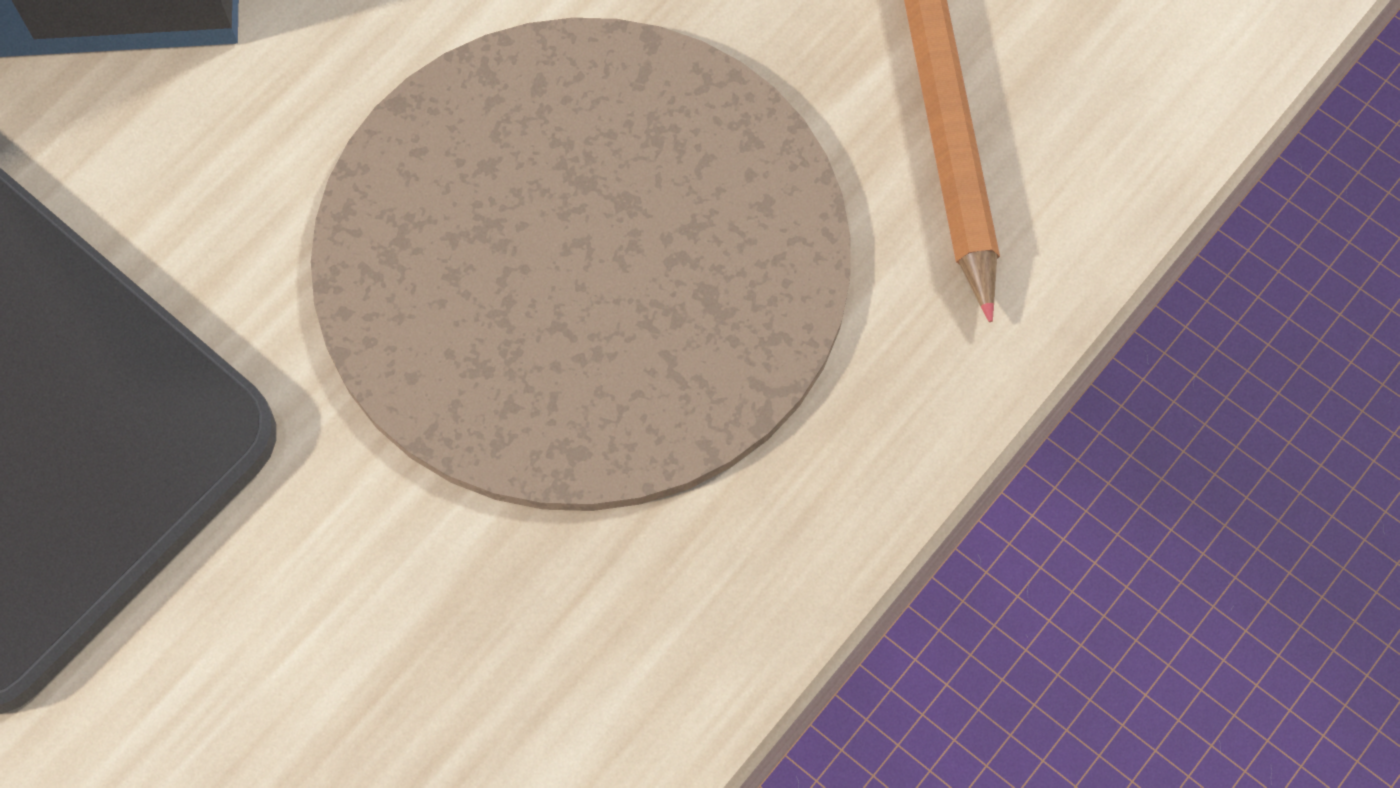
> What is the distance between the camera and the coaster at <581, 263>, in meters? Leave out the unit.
0.38
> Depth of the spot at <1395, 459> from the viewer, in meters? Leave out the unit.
1.28
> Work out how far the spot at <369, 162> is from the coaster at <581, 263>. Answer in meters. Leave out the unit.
0.05
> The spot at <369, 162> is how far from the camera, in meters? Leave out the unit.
0.39
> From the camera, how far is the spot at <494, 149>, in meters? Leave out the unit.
0.39
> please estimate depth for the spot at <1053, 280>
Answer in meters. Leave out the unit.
0.39
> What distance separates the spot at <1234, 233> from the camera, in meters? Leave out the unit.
1.34
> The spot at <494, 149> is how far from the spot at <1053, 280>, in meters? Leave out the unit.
0.11
